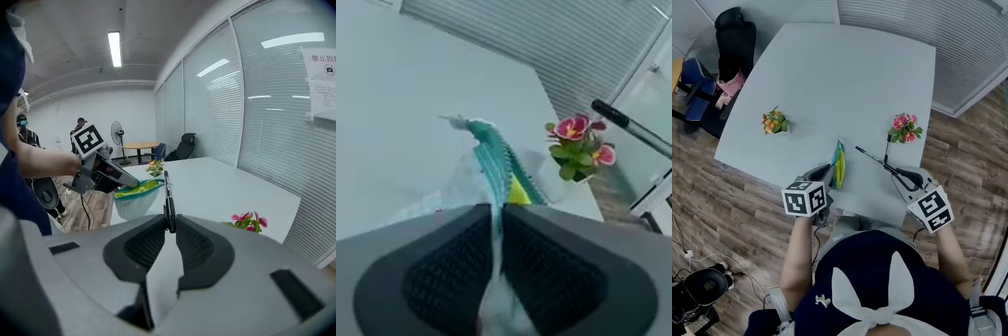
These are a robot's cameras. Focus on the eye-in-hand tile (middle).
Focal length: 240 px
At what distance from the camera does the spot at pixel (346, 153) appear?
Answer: 29.1 cm.
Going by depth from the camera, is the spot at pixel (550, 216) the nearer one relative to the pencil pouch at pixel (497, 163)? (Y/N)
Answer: Y.
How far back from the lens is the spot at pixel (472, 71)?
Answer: 63.9 cm.
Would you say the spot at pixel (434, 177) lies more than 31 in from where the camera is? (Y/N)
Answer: N.
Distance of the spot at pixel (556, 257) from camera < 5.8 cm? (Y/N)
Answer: N.
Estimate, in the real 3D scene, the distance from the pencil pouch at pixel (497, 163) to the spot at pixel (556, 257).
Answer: 6.4 cm.
